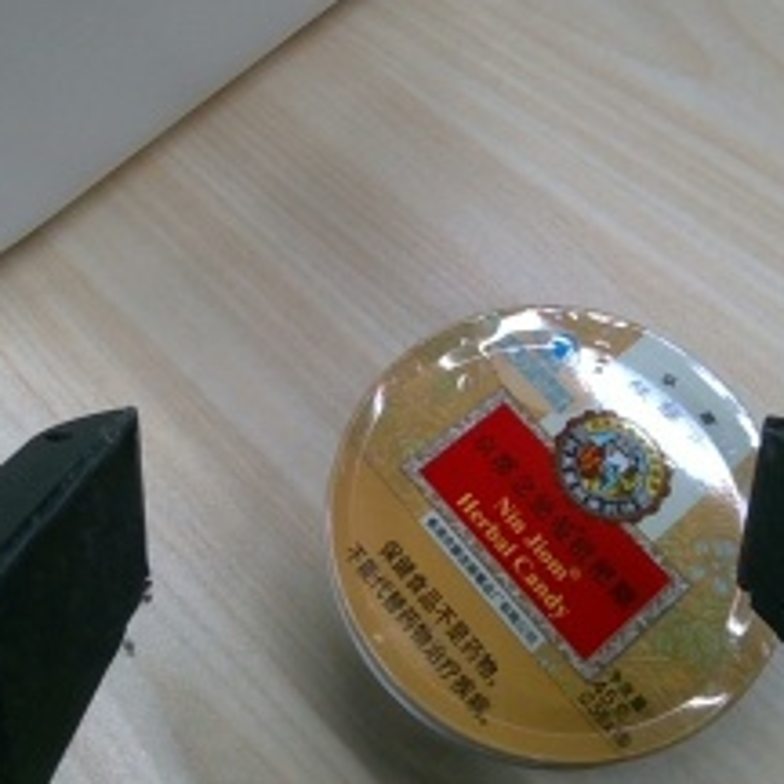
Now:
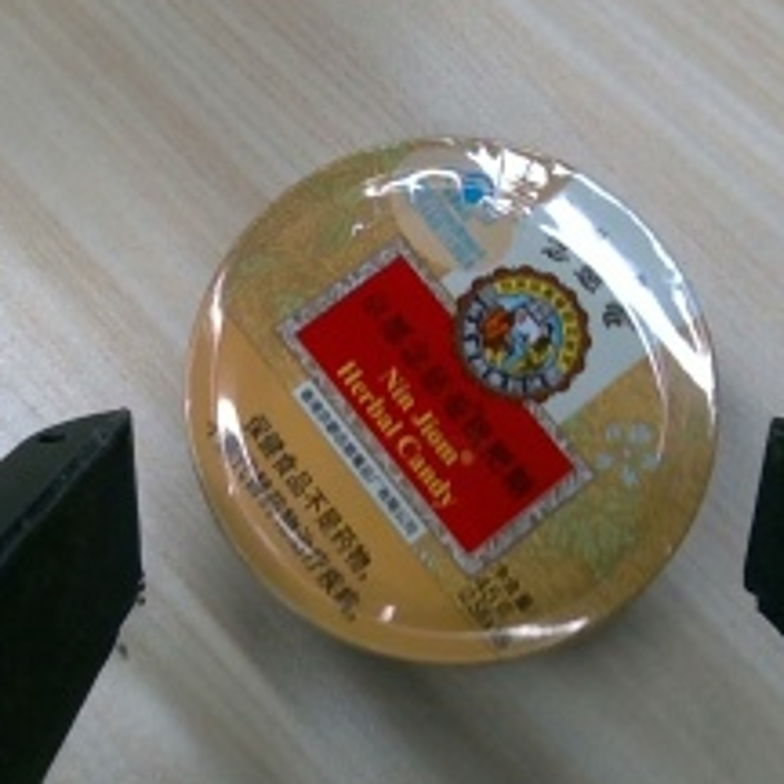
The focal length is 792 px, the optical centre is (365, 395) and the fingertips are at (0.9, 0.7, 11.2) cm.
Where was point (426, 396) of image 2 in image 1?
[535, 520]
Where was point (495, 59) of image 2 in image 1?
[558, 244]
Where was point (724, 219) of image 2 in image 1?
[769, 366]
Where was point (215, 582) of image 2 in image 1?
[338, 709]
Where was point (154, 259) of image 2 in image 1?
[278, 415]
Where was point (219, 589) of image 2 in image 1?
[342, 716]
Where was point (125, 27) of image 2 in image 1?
[249, 229]
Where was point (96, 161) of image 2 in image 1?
[227, 336]
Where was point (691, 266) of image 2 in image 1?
[748, 405]
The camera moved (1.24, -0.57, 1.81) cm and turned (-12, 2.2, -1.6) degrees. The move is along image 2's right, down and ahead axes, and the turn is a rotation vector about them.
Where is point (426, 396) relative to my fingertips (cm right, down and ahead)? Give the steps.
Same point in image 1: (535, 520)
Lens distortion: small
Without the rotation = (535, 520) rotated by (12, -2.2, 1.6) degrees = (500, 357)
Disparity in x = 500 − 426 = 74 px
Pixels from centre = 500 − 365 = 135 px
Depth = (focal length × move right − pixels from centre × move ahead) / disparity = (792 × 1.24 − 135 × 1.81) / 74 = (982.08 − 244.35) / 74 = 737.73 / 74 = 10.0 cm
Right of the camera = (x − centre x) × depth / focal length = (426 − 365) × 10.0 / 792 = 0.8 cm
Down from the camera = (y − centre y) × depth / focal length = (396 − 395) × 10.0 / 792 = 0.0 cm
From the fingertips = (right, down, depth) − fingertips = (0.8, 0.0, 10.0) − (0.9, 0.7, 11.2) = (-0.1, -0.7, -1.2) cm
Between the fingers? yes
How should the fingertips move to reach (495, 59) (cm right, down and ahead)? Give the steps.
Same point in image 1: (558, 244)
Lens distortion: small
Without the rotation = (558, 244) rotated by (12, -2.2, 1.6) degrees = (544, 70)
Disparity in x = 544 − 495 = 49 px
Pixels from centre = 544 − 365 = 179 px
Depth = (focal length × move right − pixels from centre × move ahead) / disparity = (792 × 1.24 − 179 × 1.81) / 49 = (982.08 − 323.99) / 49 = 658.09 / 49 = 13.4 cm
Right of the camera = (x − centre x) × depth / focal length = (495 − 365) × 13.4 / 792 = 2.2 cm
Down from the camera = (y − centre y) × depth / focal length = (59 − 395) × 13.4 / 792 = -5.7 cm
From the fingertips = (right, down, depth) − fingertips = (2.2, -5.7, 13.4) − (0.9, 0.7, 11.2) = (1.3, -6.4, 2.2) cm
Between the fingers? no
